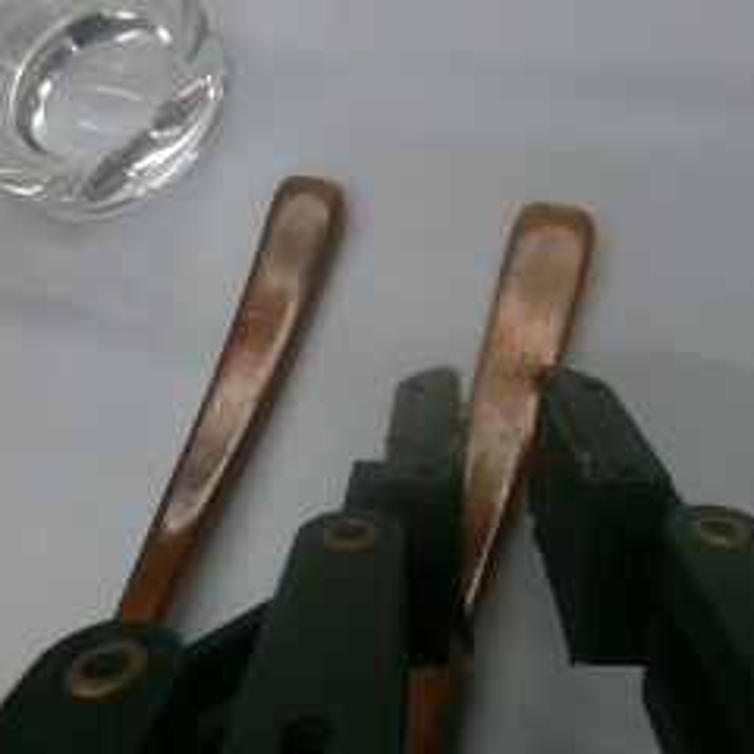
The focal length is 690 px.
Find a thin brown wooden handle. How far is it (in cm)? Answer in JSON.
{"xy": [290, 265], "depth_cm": 14.2}
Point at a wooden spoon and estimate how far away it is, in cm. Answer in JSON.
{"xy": [551, 246], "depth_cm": 13.3}
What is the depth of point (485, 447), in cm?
12.5
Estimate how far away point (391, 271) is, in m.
0.143
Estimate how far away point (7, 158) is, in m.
0.152
